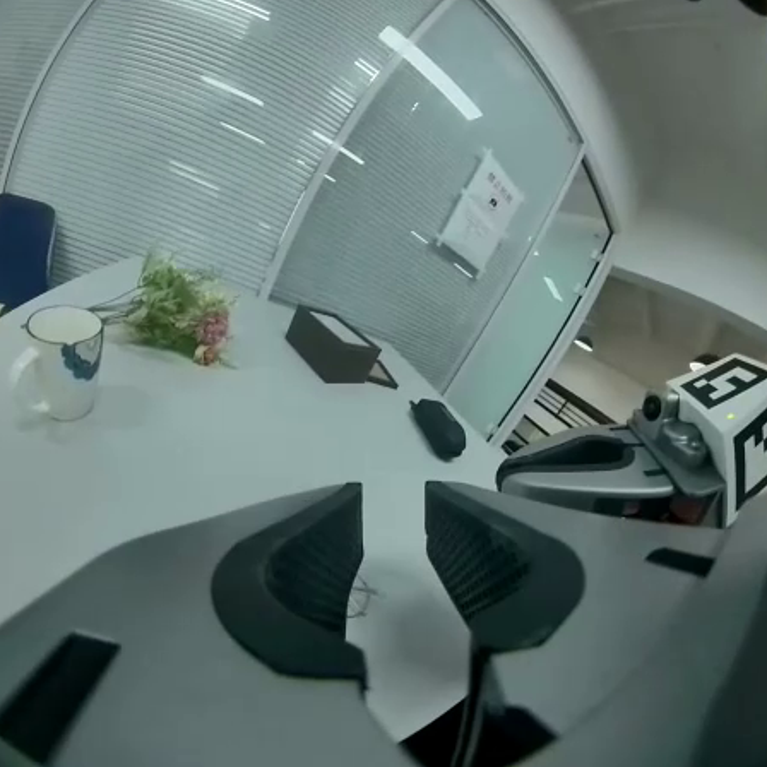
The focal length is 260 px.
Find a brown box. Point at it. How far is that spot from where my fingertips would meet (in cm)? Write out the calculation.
Where the fingertips would meet: at (411, 478), depth ≈ 11.0 cm
Brown box: at (339, 360), depth ≈ 51.7 cm
Ahead = object depth - fingertip depth = 51.7 - 11.0 = 40.7 cm
Right of the fingertips ≈ -11.7 cm
Down from the fingertips ≈ -5.2 cm
Total distance = √(ahead² + right² + down²) = √(40.7² + (-11.7)² + (-5.2)²) = 42.7 cm
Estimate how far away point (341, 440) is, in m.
0.383
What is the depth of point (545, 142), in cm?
103.5
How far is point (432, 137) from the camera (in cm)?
82.7
